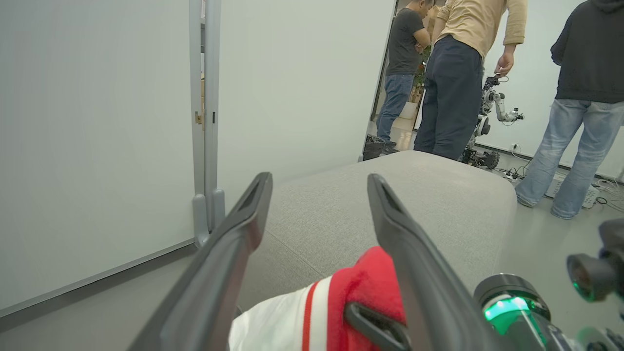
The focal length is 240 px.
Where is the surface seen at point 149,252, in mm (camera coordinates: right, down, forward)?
(-485, 256, 696)

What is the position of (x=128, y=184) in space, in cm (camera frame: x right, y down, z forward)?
(-47.4, 4.4, 60.1)

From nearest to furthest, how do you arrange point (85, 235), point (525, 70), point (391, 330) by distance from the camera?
1. point (391, 330)
2. point (85, 235)
3. point (525, 70)

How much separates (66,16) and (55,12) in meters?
0.017

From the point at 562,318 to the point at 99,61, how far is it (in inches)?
62.02

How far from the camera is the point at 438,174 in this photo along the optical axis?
87.3cm

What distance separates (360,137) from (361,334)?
1397 millimetres

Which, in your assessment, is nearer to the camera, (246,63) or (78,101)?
(78,101)

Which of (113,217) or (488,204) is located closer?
(113,217)

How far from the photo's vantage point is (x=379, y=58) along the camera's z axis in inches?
52.41

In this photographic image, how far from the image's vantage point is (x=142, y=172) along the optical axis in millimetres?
619

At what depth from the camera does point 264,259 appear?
46.5 centimetres

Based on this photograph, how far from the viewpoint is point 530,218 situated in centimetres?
147.0

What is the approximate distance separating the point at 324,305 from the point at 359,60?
4.132ft

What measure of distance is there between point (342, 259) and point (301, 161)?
718 millimetres

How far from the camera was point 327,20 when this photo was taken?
0.956 m

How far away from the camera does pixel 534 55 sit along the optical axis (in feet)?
9.097

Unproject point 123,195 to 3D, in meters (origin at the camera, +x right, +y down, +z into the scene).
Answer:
(-0.487, 0.072, 0.598)

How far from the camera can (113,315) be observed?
1.908ft

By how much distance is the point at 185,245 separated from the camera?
78.4 cm

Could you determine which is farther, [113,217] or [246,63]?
[246,63]

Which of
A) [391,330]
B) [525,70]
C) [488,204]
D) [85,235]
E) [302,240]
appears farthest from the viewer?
[525,70]

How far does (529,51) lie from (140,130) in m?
4.034
